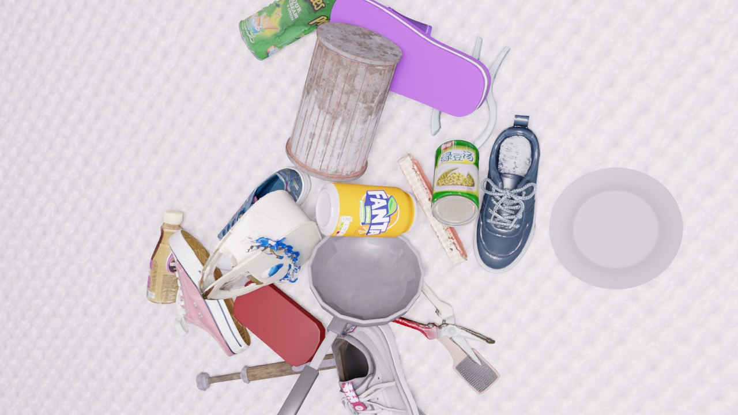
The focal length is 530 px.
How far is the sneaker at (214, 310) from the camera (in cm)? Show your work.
Edge pixels: (171, 235), (232, 355)
Real size parallel to the image plane: about 23.6 cm
Size in the image = sqrt((232 - 171)^2 + (355 - 235)^2) = 135 px
Distance = focal length * real size / size in the image = 530 * 23.6 / 135 = 92.7 cm
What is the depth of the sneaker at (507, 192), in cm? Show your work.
Edge pixels: (516, 114), (500, 271)
Real size parallel to the image plane: about 23.0 cm
Size in the image = sqrt((516 - 500)^2 + (271 - 114)^2) = 158 px
Distance = focal length * real size / size in the image = 530 * 23.0 / 158 = 77.2 cm
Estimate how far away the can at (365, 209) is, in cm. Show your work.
Edge pixels: (315, 208), (416, 212)
Real size parallel to the image plane: about 15.3 cm
Size in the image = sqrt((416 - 315)^2 + (212 - 208)^2) = 101 px
Distance = focal length * real size / size in the image = 530 * 15.3 / 101 = 80.3 cm
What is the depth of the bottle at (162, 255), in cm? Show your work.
Edge pixels: (168, 210), (161, 303)
Real size parallel to the image plane: about 17.0 cm
Size in the image = sqrt((168 - 161)^2 + (303 - 210)^2) = 93 px
Distance = focal length * real size / size in the image = 530 * 17.0 / 93 = 96.9 cm
